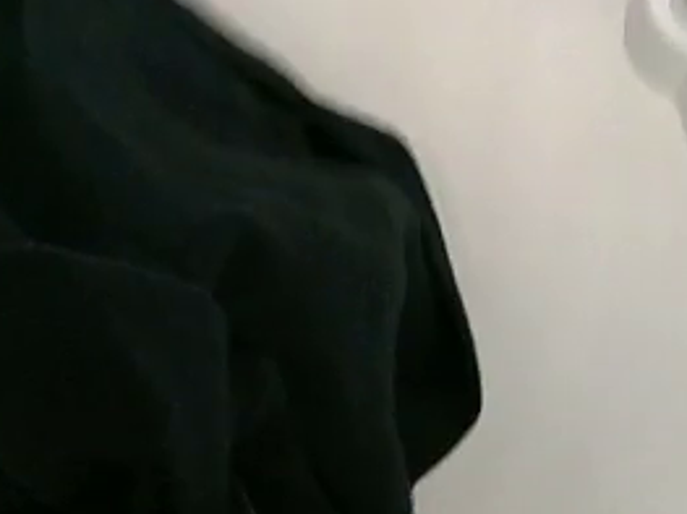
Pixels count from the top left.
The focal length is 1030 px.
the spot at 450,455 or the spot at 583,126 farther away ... the spot at 583,126
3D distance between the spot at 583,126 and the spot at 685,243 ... 6.7 cm
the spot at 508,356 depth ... 42.3 cm
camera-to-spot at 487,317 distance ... 43.0 cm
